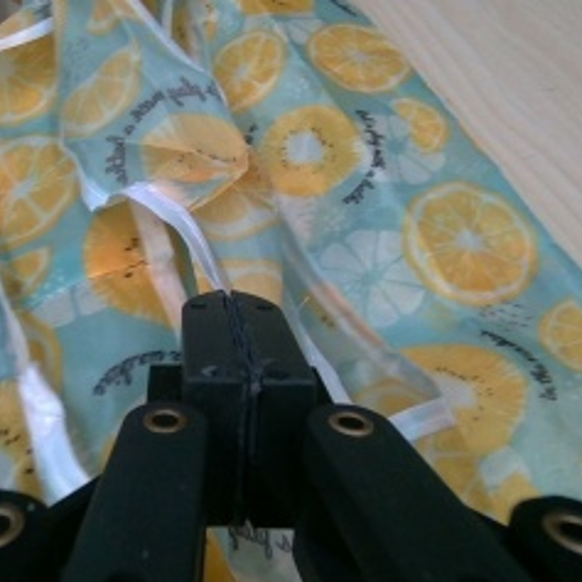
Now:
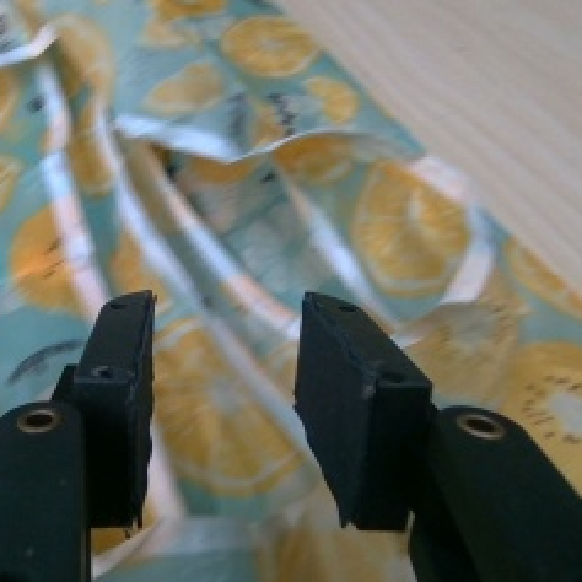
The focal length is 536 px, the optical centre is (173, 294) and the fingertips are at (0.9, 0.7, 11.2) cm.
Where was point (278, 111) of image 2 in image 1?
[365, 130]
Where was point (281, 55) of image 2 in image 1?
[369, 69]
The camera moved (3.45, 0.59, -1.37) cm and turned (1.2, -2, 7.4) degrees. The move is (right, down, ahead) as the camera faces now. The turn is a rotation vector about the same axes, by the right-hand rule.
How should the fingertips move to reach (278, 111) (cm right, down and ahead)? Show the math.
Same point in image 1: (365, 130)
Lens distortion: small
Corrected for the turn = (365, 130) rotated by (-1.2, 2, -7.4) degrees = (363, 116)
Shift in x = 363 − 278 = 85 px
Pixels from centre = 363 − 173 = 190 px
Depth = (focal length × move right − pixels from centre × move ahead) ÷ shift = (536 × 3.45 − 190 × (-1.37)) ÷ 85 = (1849.2 − (-260.3)) ÷ 85 = 2109.5 ÷ 85 = 24.8 cm
Right of the camera = (x − centre x) × depth ÷ focal length = (278 − 173) × 24.8 ÷ 536 = 4.9 cm
Down from the camera = (y − centre y) × depth ÷ focal length = (111 − 294) × 24.8 ÷ 536 = -8.5 cm
Offset = (right, down, depth) − fingertips = (4.9, -8.5, 24.8) − (0.9, 0.7, 11.2) = (4.0, -9.2, 13.6) cm
Between the fingers? no
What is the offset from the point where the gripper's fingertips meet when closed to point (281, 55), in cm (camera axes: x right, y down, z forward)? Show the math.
Same point in image 1: (369, 69)
Lens distortion: small
Corrected for the turn = (369, 69) rotated by (-1.2, 2, -7.4) degrees = (358, 55)
Shift in x = 358 − 281 = 77 px
Pixels from centre = 358 − 173 = 185 px
Depth = (focal length × move right − pixels from centre × move ahead) ÷ shift = (536 × 3.45 − 185 × (-1.37)) ÷ 77 = (1849.2 − (-253.45)) ÷ 77 = 2102.65 ÷ 77 = 27.3 cm
Right of the camera = (x − centre x) × depth ÷ focal length = (281 − 173) × 27.3 ÷ 536 = 5.5 cm
Down from the camera = (y − centre y) × depth ÷ focal length = (55 − 294) × 27.3 ÷ 536 = -12.2 cm
Offset = (right, down, depth) − fingertips = (5.5, -12.2, 27.3) − (0.9, 0.7, 11.2) = (4.6, -12.9, 16.1) cm
Between the fingers? no
